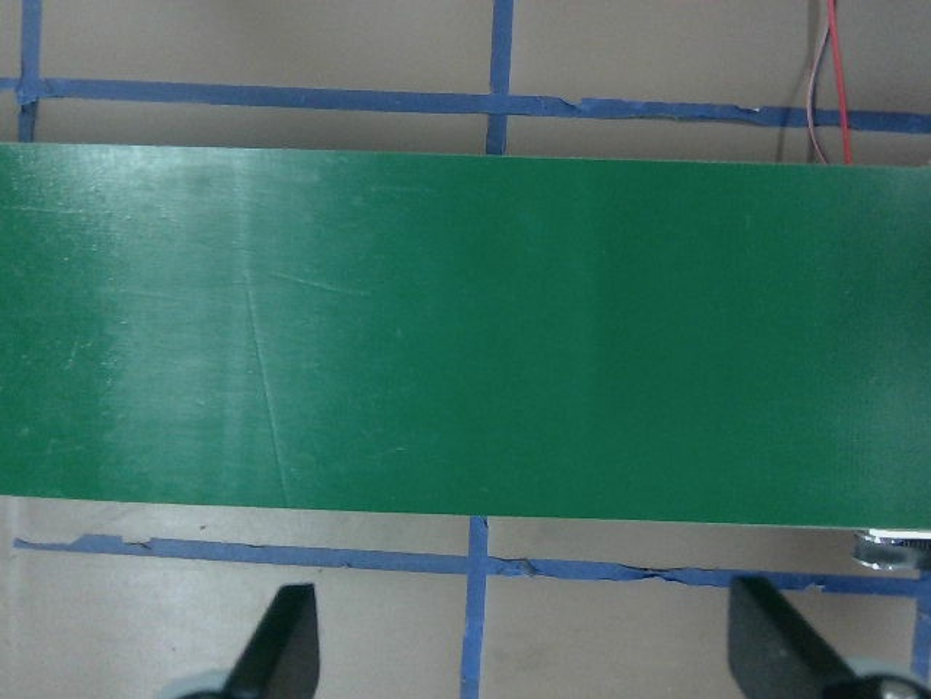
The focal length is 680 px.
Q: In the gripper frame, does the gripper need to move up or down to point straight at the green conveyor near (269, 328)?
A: up
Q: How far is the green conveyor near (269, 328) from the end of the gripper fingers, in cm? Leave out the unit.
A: 17.2
